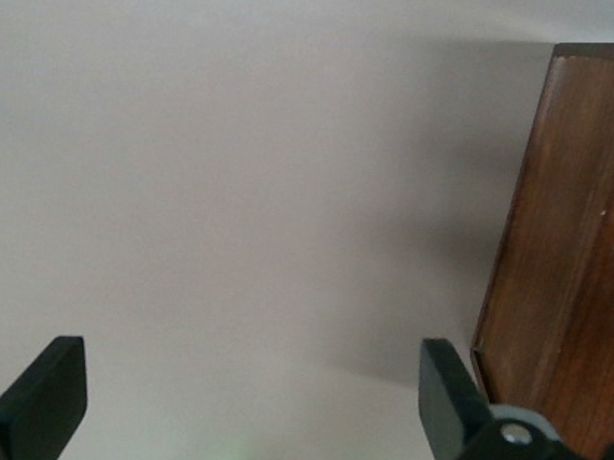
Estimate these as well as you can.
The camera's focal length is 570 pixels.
the box at <613, 279> side relative to gripper (left/right): Right.
forward gap from the fingertips along the gripper's pointing direction to the box at <613, 279>: 222 mm.
